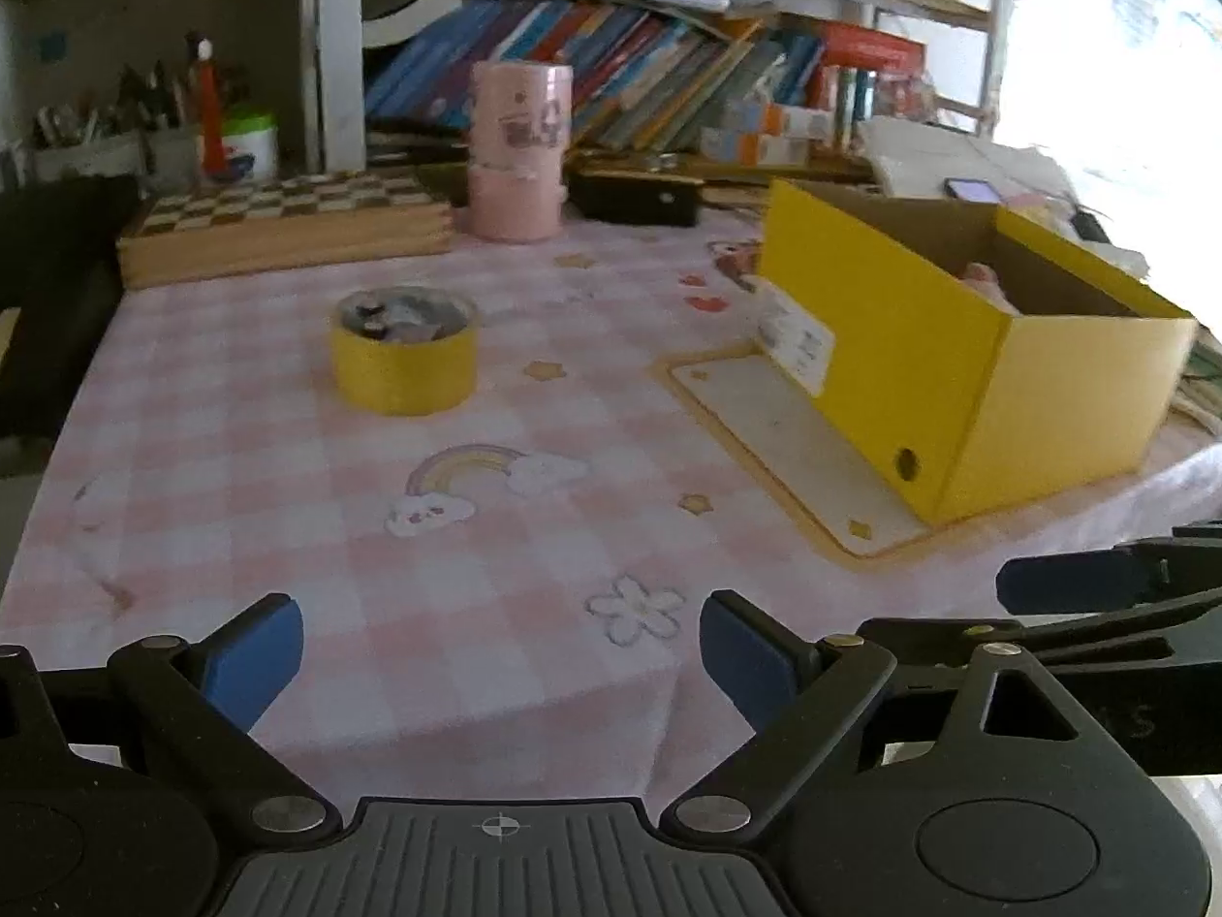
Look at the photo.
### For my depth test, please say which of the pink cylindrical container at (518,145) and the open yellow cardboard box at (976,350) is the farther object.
the pink cylindrical container

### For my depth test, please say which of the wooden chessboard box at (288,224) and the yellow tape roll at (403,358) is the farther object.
the wooden chessboard box

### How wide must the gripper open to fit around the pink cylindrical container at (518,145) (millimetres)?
88 mm

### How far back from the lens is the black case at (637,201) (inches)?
28.1 in

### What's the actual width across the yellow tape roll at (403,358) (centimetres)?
8.4 cm

